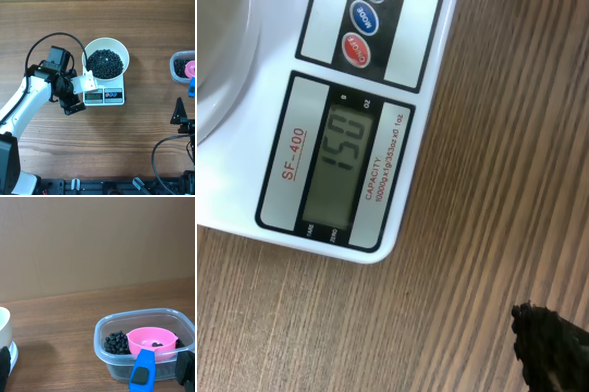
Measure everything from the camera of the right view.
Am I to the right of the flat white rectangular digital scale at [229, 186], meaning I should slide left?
yes
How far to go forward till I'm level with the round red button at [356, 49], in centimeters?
Still 9.3 cm.
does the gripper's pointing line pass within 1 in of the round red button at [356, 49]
no
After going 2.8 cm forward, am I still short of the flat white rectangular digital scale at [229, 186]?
yes
